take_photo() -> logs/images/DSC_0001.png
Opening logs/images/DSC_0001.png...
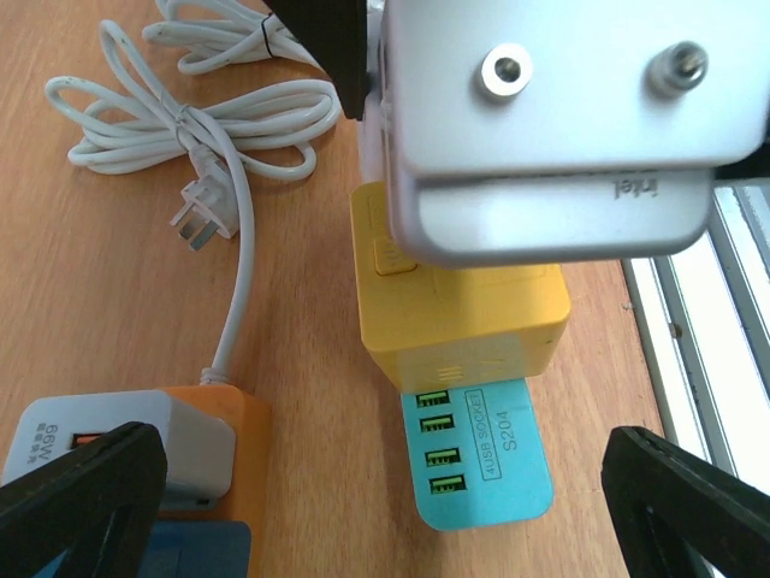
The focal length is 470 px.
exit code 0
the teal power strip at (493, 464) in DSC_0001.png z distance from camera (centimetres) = 16.8
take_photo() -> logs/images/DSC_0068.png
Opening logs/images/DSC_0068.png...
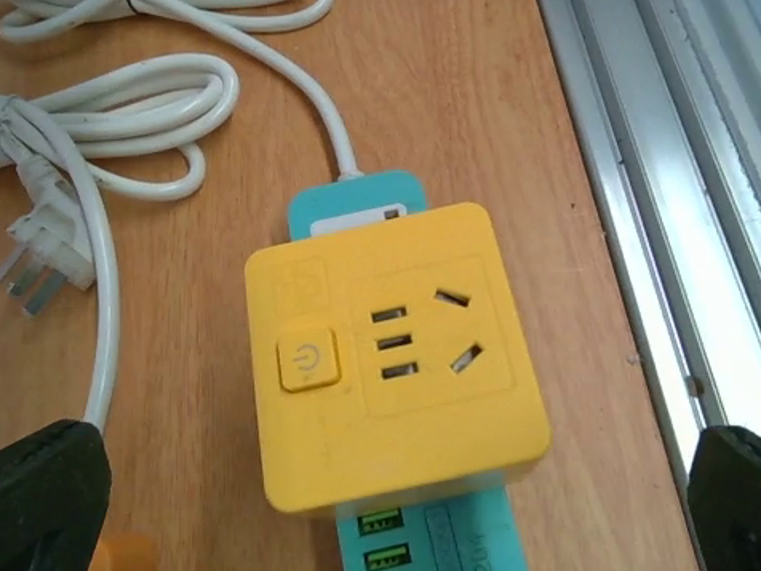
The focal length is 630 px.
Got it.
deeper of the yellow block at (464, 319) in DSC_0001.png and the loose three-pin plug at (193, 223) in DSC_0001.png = loose three-pin plug
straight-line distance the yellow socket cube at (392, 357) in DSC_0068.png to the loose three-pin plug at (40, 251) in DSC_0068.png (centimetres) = 15.3
